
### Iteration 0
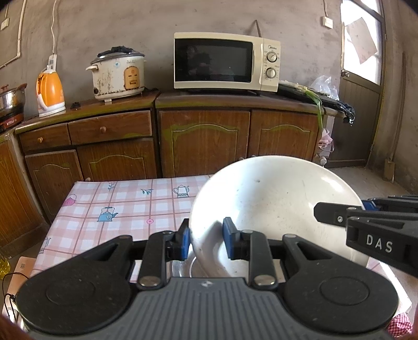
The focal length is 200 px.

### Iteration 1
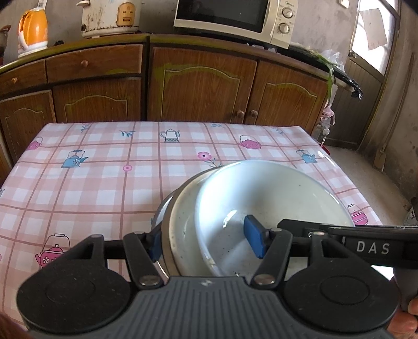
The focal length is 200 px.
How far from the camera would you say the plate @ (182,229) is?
10.3 centimetres
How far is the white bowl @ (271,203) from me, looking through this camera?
16.6 centimetres
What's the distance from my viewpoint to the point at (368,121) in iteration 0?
150.9 centimetres
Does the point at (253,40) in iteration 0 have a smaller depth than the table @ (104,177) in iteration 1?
No
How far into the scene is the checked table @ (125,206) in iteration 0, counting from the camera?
54.2 centimetres
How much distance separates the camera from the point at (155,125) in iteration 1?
50.3 centimetres
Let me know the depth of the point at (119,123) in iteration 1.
48.7 centimetres
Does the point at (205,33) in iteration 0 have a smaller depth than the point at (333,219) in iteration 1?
No
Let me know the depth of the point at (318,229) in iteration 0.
16.0 centimetres
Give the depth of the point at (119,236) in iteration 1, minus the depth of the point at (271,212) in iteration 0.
7.1 centimetres
